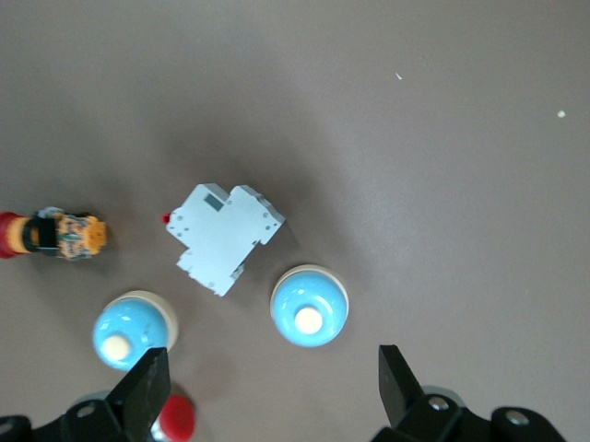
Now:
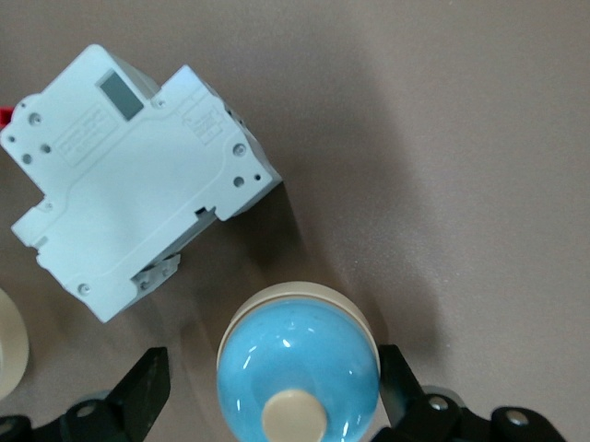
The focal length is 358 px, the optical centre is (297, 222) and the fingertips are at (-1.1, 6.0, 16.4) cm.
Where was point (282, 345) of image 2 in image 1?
[298, 292]
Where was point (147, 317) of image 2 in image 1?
[232, 295]
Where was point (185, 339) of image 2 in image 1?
[252, 301]
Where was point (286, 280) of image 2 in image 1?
[296, 265]
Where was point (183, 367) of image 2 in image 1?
[253, 313]
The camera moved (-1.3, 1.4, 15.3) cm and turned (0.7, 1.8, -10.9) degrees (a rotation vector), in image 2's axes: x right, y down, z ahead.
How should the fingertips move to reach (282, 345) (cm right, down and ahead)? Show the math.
In image 1: (298, 292)
Lens distortion: small
Corrected for the turn = (298, 292) rotated by (-0.7, -1.8, 10.9) degrees = (273, 294)
Shift in y = 294 - 345 = -51 px
Pixels from centre = 294 - 222 = 72 px
Depth = (focal length * move down - pixels from centre * move ahead) / shift = (358 * 1.4 - 72 * 15.3) / (-51) = (501.2 - 1101.6) / (-51) = -600.4 / (-51) = 11.8 cm
Right of the camera = (x - centre x) * depth / focal length = (282 - 297) * 11.8 / 358 = -0.5 cm
Down from the camera = (y - centre y) * depth / focal length = (345 - 222) * 11.8 / 358 = 4.1 cm
Offset = (right, down, depth) - fingertips = (-0.5, 4.1, 11.8) - (-1.1, 6.0, 16.4) = (0.6, -1.9, -4.6) cm
Between the fingers? no
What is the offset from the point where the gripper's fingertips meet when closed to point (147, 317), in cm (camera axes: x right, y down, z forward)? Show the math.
In image 1: (232, 295)
Lens distortion: small
Corrected for the turn = (232, 295) rotated by (-0.7, -1.8, 10.9) degrees = (207, 285)
Shift in x = 207 - 147 = 60 px
Pixels from centre = 207 - 297 = -90 px
Depth = (focal length * move right - pixels from centre * move ahead) / shift = (358 * (-1.3) - (-90) * 15.3) / 60 = (-465.4 - (-1377)) / 60 = 911.6 / 60 = 15.2 cm
Right of the camera = (x - centre x) * depth / focal length = (147 - 297) * 15.2 / 358 = -6.4 cm
Down from the camera = (y - centre y) * depth / focal length = (317 - 222) * 15.2 / 358 = 4.0 cm
Offset = (right, down, depth) - fingertips = (-6.4, 4.0, 15.2) - (-1.1, 6.0, 16.4) = (-5.3, -2.0, -1.2) cm
Between the fingers? no
